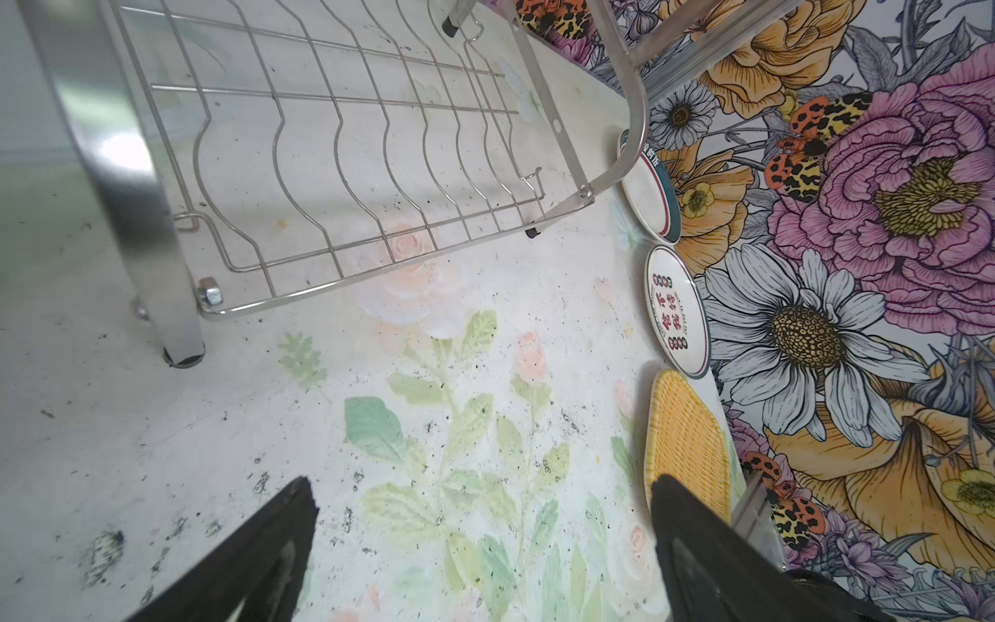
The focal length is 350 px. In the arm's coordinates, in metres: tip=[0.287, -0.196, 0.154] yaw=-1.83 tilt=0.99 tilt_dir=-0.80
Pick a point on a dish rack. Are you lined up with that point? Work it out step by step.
Dish rack: pixel (298, 143)
Where the gripper would land if lowered vertically: (330, 462)
Error right in the picture ~ -0.047 m
Error up in the picture ~ 0.193 m
Picture right, in the arm's axes = (cos(yaw), sin(yaw)) = (cos(-1.83), sin(-1.83)) = (-0.256, -0.967)
Picture up, in the arm's axes = (-sin(yaw), cos(yaw)) = (0.967, -0.256)
Move = error right * picture right + error up * picture up = -0.047 * (-0.256, -0.967) + 0.193 * (0.967, -0.256) = (0.199, -0.004) m
New position = tip + move = (0.287, -0.196) + (0.199, -0.004) = (0.486, -0.200) m
Distance to move = sqrt(0.199**2 + (-0.004)**2) = 0.199 m
Lined up (within 0.02 m)? 0.199 >= 0.02, so no
